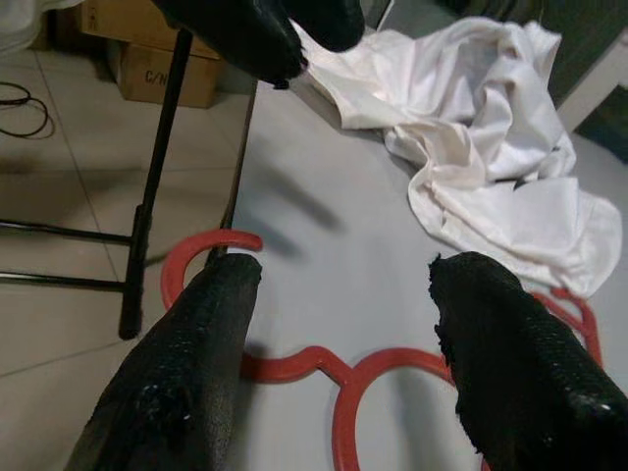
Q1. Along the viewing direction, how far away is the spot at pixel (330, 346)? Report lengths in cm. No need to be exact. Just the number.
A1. 15

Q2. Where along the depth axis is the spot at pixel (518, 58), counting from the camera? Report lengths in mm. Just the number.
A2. 309

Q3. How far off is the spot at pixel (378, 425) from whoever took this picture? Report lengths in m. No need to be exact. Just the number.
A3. 0.14

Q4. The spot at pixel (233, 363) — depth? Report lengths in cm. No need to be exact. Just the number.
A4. 8

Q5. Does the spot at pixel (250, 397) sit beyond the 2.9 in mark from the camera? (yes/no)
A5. yes

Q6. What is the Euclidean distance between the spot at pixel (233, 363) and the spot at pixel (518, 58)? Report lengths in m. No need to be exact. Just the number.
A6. 0.33

